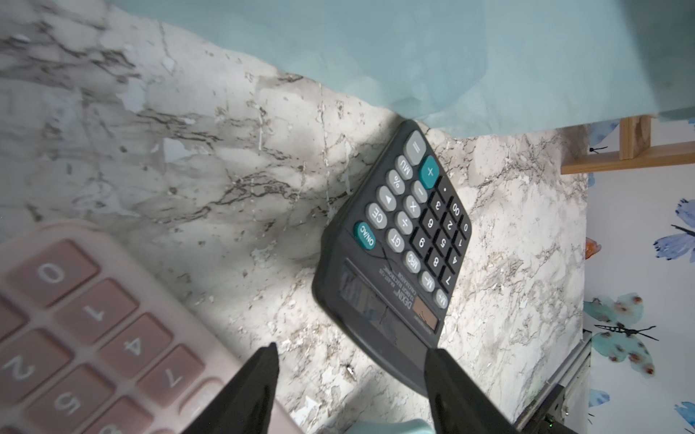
> How far across, left or right, is the pink calculator at (112,364) from the jaws? Tell me briefly.
Something like 8.5 centimeters left.
> How far off are the gripper fingertips from the black calculator at (396,235)? Tell me briefly.
That's about 7.0 centimeters.
